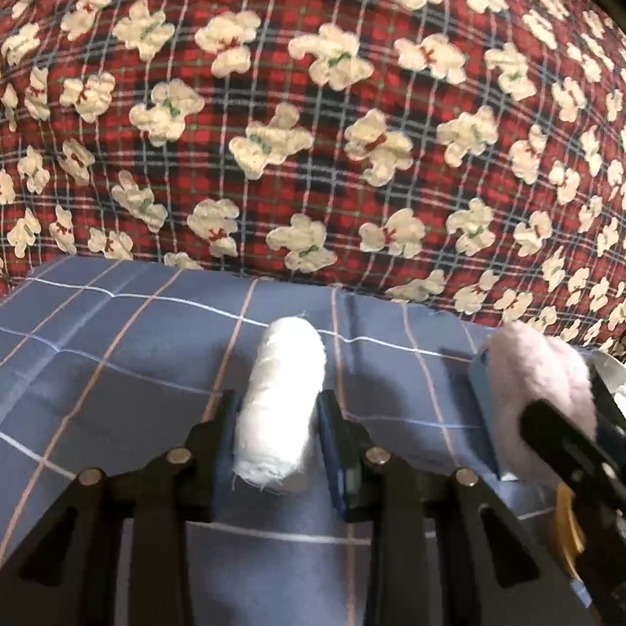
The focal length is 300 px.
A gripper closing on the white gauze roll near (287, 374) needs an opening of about 2.6 cm.
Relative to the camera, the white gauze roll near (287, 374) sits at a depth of 11.7 cm.
